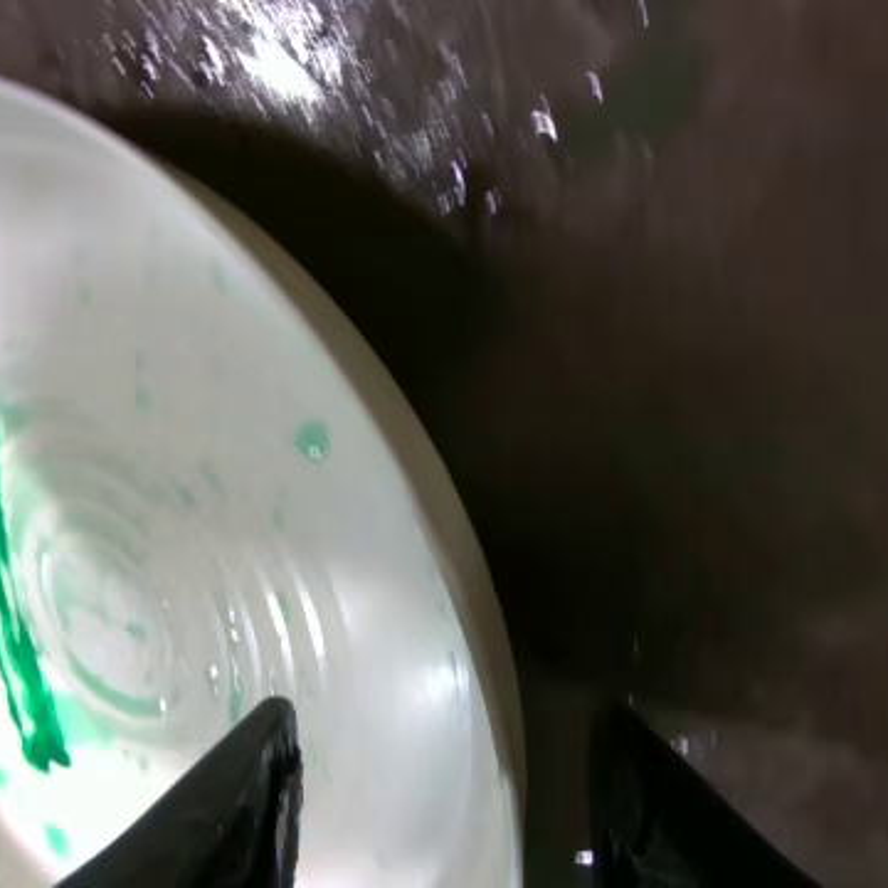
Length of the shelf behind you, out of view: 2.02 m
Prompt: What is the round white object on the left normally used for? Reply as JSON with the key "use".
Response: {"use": "holding or serving food"}

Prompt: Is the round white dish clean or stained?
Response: Stained with green

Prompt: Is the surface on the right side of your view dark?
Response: Yes, the surface there is dark.

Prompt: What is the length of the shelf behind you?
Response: The shelf behind me is 2.02 m long.

Prompt: Which way must you shift to be aligned with the plate seen at <156, 371>: left or right? Format: JSON
Response: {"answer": "left"}

